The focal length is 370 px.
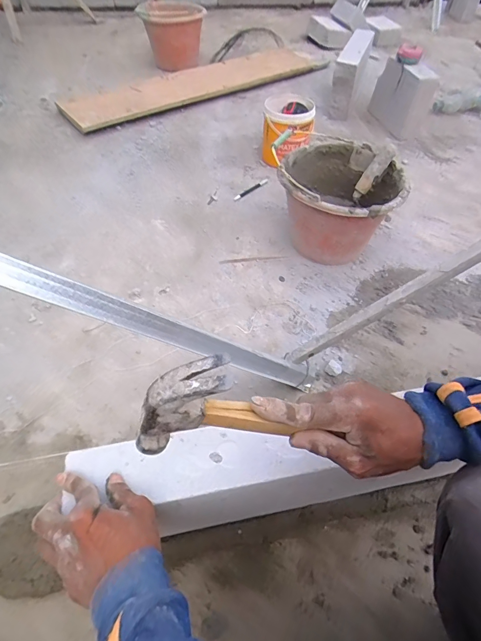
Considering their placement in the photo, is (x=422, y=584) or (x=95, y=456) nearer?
(x=95, y=456)

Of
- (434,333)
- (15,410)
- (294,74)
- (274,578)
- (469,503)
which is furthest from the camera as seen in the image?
(294,74)

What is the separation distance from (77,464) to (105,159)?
1111 millimetres

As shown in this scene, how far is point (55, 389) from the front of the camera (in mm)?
713

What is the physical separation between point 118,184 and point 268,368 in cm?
84.7

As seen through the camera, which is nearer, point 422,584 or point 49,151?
point 422,584

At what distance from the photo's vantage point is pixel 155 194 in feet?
3.713

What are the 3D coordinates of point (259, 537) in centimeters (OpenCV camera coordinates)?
(2.8, 32.3, 55.5)

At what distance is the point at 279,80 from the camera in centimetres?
180.9

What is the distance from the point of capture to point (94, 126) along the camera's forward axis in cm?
131.4

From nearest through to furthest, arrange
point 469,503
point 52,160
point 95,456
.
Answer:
point 469,503, point 95,456, point 52,160

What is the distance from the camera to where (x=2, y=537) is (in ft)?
1.759

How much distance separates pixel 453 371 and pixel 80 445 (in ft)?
2.373

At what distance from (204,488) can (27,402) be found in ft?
1.514

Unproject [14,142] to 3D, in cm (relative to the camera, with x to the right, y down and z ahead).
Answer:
(-77.9, -61.4, 128.6)

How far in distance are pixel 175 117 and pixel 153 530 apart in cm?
149.2

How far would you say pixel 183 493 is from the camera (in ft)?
1.322

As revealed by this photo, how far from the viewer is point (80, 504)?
344 millimetres

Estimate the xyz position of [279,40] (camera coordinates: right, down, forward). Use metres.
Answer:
(0.201, -1.450, 1.933)

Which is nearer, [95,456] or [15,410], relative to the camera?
[95,456]

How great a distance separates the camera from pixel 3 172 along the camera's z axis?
117.1 cm

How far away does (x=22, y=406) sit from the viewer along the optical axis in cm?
69.0

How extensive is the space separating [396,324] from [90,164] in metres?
1.056
